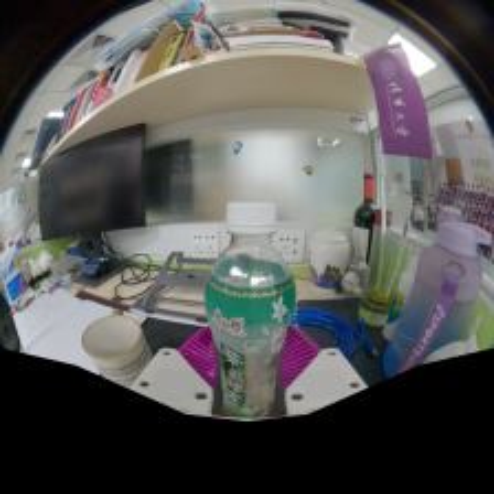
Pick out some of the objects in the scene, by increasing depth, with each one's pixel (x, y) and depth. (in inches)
beige ceramic mug: [115, 345]; 7.5 in
blue coiled cable: [349, 338]; 10.0 in
white ceramic jar: [329, 250]; 14.9 in
dark wine bottle: [364, 215]; 15.3 in

